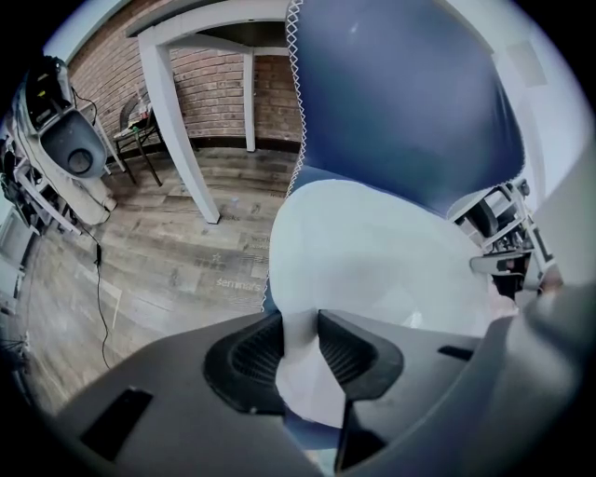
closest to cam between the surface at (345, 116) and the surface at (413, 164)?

The surface at (345, 116) sits closer.

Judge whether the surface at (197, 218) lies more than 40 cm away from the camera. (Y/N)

Y.

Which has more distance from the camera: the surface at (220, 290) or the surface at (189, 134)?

The surface at (189, 134), by depth.

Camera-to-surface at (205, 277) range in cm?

Depth: 50.2 cm.

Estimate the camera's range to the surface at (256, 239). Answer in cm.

Approximately 62.3 cm.

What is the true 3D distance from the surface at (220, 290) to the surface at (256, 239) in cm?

roughly 26.4 cm

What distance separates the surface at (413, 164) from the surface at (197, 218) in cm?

~84.1 cm

